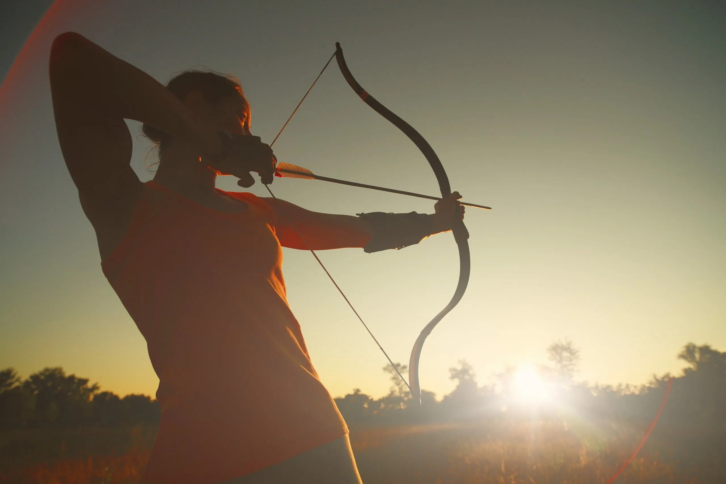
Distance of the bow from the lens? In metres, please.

1.64 m

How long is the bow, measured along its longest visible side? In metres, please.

1.43 m

